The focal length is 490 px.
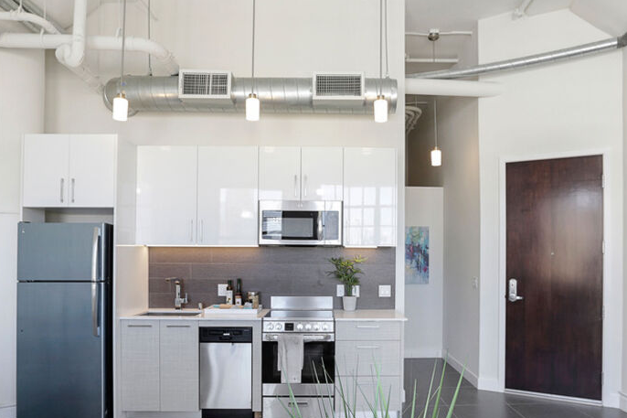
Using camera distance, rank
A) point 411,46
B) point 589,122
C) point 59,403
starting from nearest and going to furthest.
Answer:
point 59,403 < point 589,122 < point 411,46

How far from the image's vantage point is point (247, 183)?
482 centimetres

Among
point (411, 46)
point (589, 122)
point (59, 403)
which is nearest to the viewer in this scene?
point (59, 403)

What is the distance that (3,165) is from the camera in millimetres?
4612

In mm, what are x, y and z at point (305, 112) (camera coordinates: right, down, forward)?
(-66, -934, 4962)

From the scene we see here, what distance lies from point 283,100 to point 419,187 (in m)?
2.95

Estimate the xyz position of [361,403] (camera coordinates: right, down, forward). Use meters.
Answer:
(0.43, 1.72, 4.20)

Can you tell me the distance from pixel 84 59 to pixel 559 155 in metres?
4.76

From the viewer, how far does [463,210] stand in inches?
239

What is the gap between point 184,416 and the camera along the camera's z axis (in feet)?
14.5

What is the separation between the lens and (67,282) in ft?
14.2

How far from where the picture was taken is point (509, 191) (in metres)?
5.34

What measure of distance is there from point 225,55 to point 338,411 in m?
3.73

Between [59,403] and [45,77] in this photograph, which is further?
[45,77]

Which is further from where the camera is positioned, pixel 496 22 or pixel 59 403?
pixel 496 22

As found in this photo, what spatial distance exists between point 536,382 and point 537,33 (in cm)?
374

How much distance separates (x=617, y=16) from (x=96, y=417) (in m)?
6.10

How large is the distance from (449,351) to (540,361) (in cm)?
162

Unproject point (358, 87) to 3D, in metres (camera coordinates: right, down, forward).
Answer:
(0.43, -1.10, 4.64)

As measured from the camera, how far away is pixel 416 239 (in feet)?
23.0

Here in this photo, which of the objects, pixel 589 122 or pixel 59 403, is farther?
pixel 589 122

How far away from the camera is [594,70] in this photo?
5024 mm

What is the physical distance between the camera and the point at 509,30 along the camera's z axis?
217 inches
